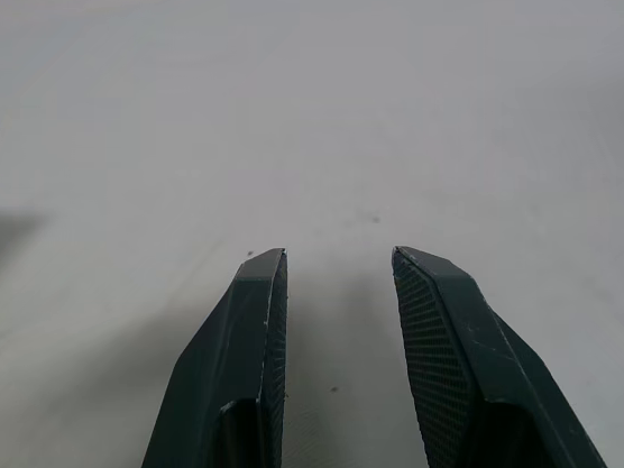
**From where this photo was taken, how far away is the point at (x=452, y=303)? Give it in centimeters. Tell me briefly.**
The point at (x=452, y=303) appears at a camera distance of 7.4 cm.

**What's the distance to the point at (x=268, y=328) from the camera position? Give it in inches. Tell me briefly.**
The camera is separated from the point at (x=268, y=328) by 2.9 in.

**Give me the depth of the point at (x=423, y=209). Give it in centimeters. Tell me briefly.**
In camera coordinates, the point at (x=423, y=209) has a depth of 14.6 cm.

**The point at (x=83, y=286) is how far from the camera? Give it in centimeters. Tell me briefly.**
Measured from the camera, the point at (x=83, y=286) is 13.7 cm away.

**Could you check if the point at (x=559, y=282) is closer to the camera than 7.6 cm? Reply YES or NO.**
NO

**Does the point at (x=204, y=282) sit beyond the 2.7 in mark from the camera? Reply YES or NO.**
YES

